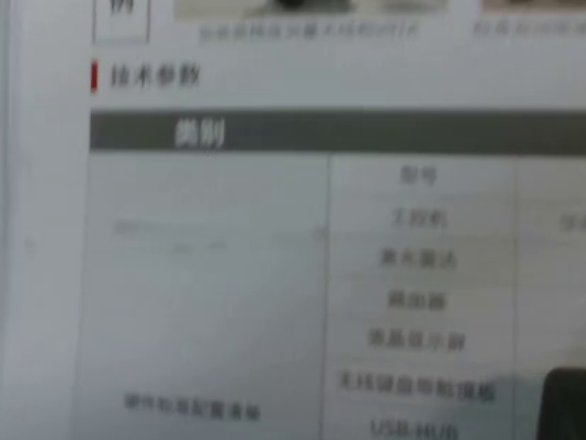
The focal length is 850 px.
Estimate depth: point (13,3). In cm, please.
21.7 cm.
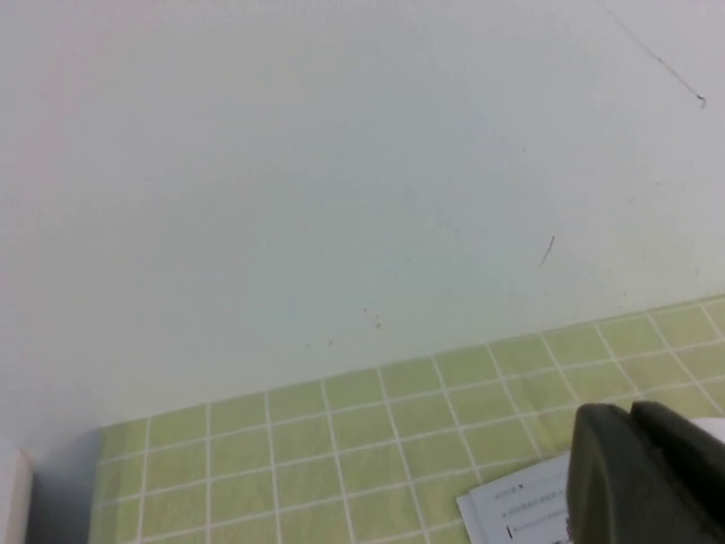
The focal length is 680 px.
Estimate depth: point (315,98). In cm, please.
44.8 cm.
